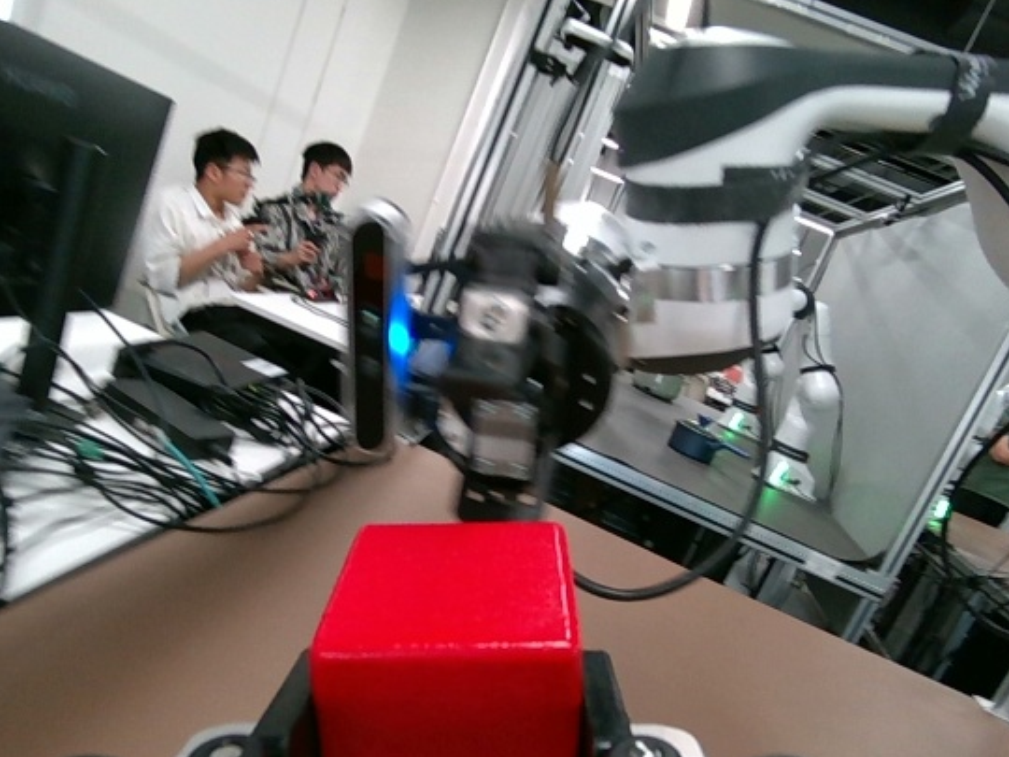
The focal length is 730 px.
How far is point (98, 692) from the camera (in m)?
0.518
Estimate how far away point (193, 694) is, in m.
0.552
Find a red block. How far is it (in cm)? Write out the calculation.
Position in the image: (445, 649)
Edge pixels: (312, 687), (582, 687)
Size in pixels = 582 - 312 = 270 px
Real size ~ 4.5 cm
Distance = focal length * real size / size in pixels = 730 * 4.5 / 270 = 12.2 cm
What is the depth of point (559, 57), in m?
1.136
